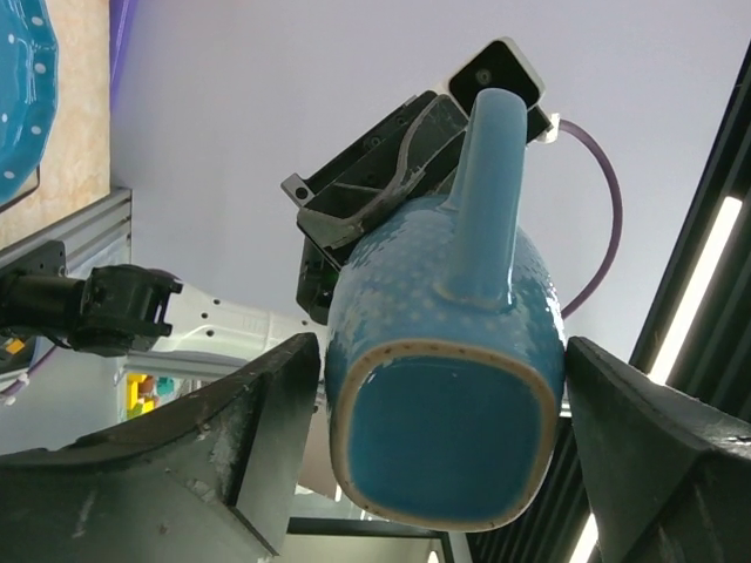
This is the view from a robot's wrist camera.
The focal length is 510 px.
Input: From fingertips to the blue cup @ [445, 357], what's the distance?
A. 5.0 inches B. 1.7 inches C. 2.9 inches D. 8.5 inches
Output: B.
